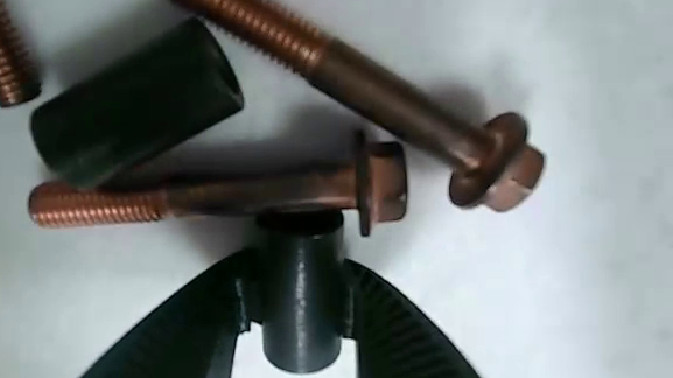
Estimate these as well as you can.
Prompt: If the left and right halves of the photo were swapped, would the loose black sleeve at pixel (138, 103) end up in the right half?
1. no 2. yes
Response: 2

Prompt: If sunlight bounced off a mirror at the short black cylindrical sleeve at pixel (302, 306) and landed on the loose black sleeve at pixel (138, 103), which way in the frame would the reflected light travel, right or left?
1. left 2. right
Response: 1

